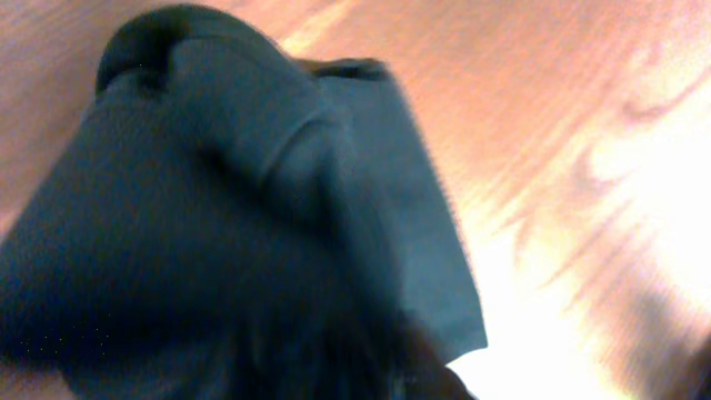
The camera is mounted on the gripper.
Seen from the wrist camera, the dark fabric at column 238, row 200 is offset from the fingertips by 6.1 cm to the left.
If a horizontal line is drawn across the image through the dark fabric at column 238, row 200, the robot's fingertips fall below it.
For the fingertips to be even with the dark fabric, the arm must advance 9.5 cm.
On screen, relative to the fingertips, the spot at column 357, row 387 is lower.
